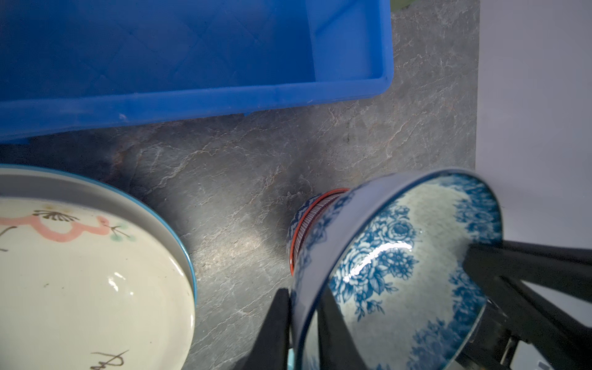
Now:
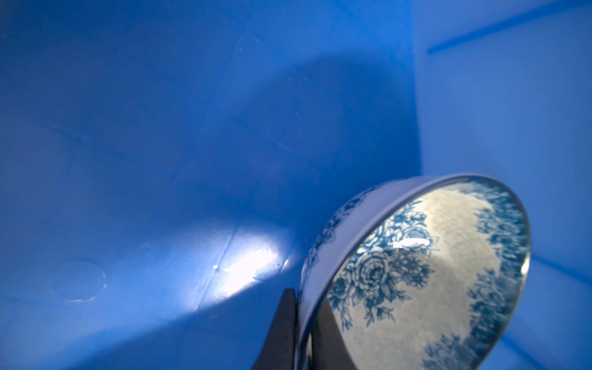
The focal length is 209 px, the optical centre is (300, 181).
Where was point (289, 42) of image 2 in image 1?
out of view
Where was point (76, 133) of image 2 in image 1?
out of view
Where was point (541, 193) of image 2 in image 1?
out of view
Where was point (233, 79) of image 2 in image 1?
out of view
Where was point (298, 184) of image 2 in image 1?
out of view
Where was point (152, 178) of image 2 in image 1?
out of view
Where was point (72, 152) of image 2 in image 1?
out of view
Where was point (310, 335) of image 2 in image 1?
on the gripper
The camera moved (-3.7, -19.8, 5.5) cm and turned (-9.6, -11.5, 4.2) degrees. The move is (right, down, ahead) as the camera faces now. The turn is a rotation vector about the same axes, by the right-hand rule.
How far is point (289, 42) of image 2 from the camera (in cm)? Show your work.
Match in image 1: out of view, so can't triangulate
Depth: about 9.6 cm
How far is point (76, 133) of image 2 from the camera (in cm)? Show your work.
Match in image 1: out of view, so can't triangulate
Depth: about 8.2 cm
